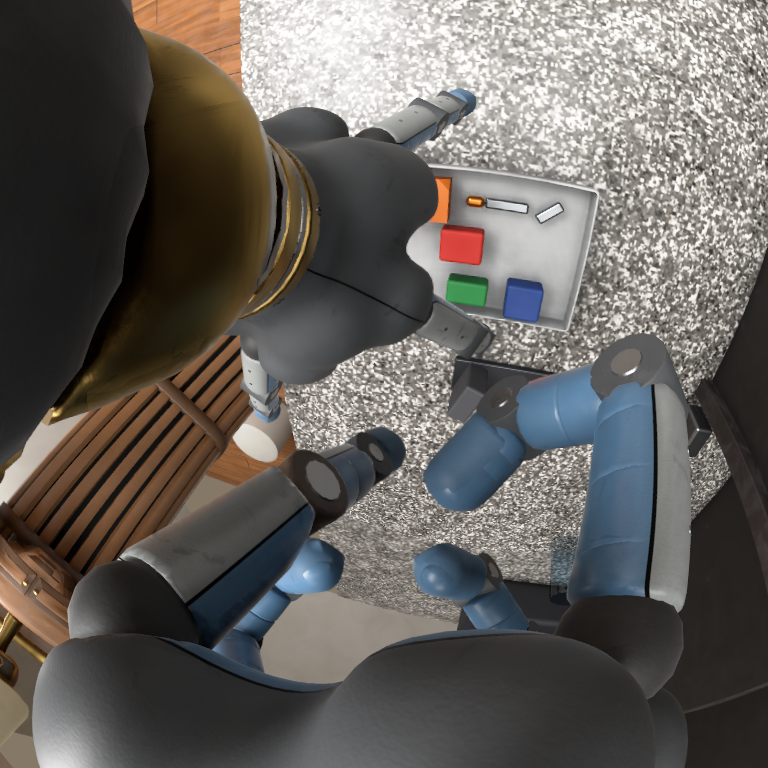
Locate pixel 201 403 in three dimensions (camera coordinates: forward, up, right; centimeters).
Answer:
(97.0, -5.4, -50.9)

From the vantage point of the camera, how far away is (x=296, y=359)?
14.0 cm

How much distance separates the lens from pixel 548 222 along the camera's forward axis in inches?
15.07

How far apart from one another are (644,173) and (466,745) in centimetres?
48.8

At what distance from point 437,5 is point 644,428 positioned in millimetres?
461

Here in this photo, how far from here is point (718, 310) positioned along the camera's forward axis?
36.3 cm

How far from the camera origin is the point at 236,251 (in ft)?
0.21

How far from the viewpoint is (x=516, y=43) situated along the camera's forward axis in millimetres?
267

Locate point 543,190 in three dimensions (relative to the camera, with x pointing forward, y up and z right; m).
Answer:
(0.362, 0.218, 0.180)

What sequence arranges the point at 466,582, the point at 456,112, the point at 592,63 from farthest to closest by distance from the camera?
1. the point at 592,63
2. the point at 456,112
3. the point at 466,582

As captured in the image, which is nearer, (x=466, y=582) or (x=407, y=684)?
(x=407, y=684)

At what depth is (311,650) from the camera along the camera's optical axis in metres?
3.43

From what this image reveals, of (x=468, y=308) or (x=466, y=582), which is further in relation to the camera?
(x=468, y=308)

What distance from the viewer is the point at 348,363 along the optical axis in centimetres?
59.8

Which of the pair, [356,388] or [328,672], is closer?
[356,388]

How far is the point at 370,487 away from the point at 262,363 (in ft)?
0.25

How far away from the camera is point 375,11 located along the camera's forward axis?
0.904 feet

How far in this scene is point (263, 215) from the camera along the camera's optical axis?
0.220 ft

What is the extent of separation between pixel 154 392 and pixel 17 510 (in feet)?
1.59

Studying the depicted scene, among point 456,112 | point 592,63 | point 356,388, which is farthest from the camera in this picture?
point 356,388

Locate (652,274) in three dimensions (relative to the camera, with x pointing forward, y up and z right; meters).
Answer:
(0.376, 0.137, 0.336)

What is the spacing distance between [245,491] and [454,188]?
416mm

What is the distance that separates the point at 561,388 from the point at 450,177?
0.37 m
